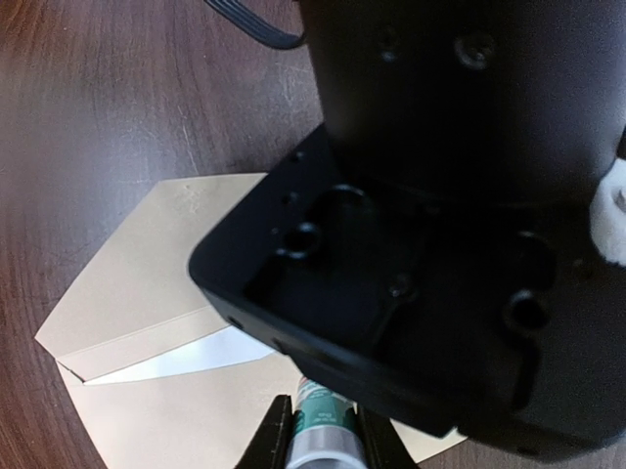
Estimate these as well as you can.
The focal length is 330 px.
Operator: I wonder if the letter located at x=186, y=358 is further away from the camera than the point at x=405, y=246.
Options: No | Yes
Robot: Yes
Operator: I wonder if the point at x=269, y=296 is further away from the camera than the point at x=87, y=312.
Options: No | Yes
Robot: No
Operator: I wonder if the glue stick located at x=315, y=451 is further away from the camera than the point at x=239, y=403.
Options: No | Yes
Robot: No
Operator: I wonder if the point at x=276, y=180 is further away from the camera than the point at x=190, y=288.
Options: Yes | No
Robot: No
